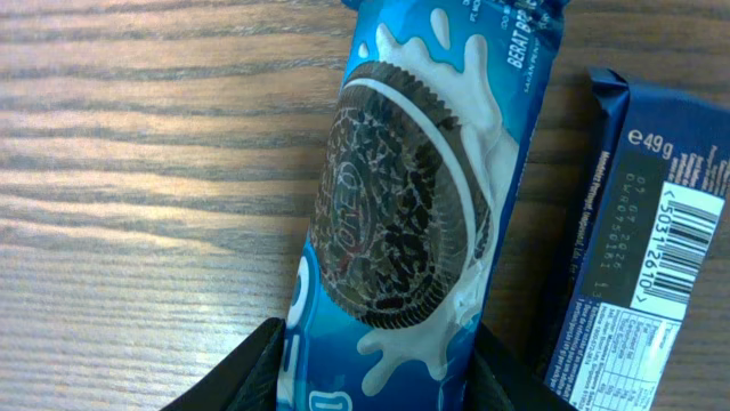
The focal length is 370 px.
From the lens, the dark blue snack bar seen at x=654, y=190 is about 3.3 inches away.
